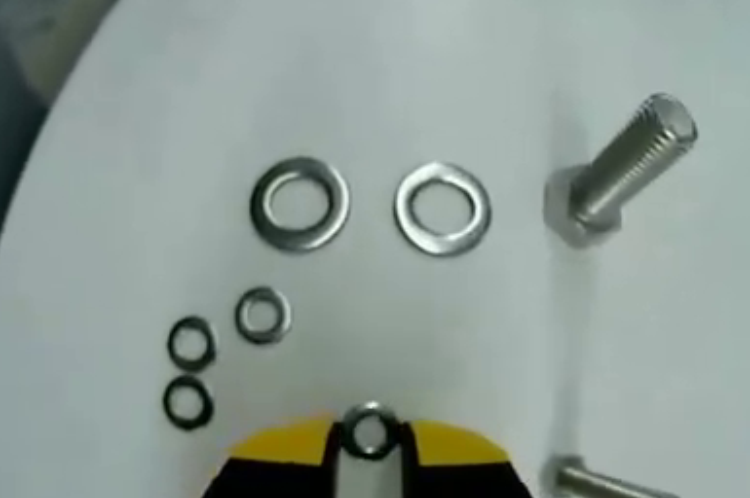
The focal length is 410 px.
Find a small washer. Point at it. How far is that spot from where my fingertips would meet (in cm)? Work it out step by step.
Where the fingertips would meet: pixel (365, 432), depth ≈ 12.5 cm
Small washer: pixel (260, 296), depth ≈ 13.6 cm
Forward = object depth - fingertip depth = 13.6 - 12.5 = 1.1 cm
Right of the fingertips ≈ -3.5 cm
Down from the fingertips ≈ -4.4 cm
Distance = sqrt(forward^2 + right^2 + down^2) = sqrt(1.1^2 + (-3.5)^2 + (-4.4)^2) = 5.7 cm
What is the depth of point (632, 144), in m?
0.097
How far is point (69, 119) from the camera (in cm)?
16.6
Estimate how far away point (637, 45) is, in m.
0.182
